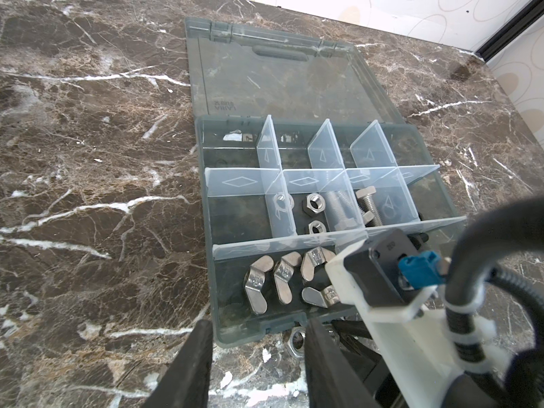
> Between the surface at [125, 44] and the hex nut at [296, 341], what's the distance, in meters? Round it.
around 0.39 meters
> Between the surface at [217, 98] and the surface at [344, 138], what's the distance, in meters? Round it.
around 0.18 meters
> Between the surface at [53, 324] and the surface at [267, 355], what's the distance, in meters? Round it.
around 0.18 meters
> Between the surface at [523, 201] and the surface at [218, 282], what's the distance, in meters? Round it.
around 0.21 meters
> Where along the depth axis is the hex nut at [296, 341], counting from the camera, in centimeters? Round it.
around 22 centimeters
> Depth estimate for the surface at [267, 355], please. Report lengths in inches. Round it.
around 8 inches
